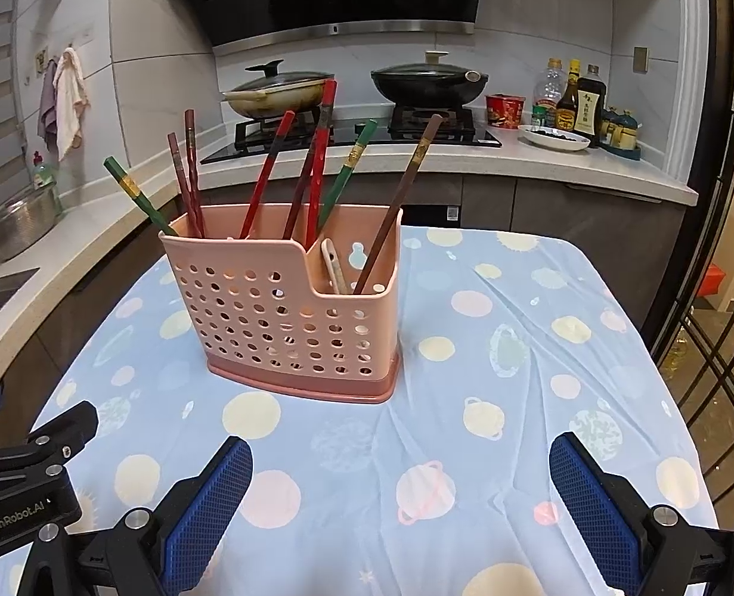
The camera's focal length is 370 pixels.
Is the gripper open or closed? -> The gripper is open.
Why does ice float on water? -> Ice floats because it is less dense than liquid water.
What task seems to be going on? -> Handling chopsticks and a holder
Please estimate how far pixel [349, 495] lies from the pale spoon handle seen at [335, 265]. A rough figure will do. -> The distance of pixel [349, 495] from the pale spoon handle seen at [335, 265] is about 17 centimeters.
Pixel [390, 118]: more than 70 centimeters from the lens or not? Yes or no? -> Yes
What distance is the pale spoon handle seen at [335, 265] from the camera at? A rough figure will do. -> The pale spoon handle seen at [335, 265] appears at a camera distance of 29 centimeters.
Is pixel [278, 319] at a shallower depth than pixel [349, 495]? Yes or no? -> No
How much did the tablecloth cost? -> Can't tell from the photo
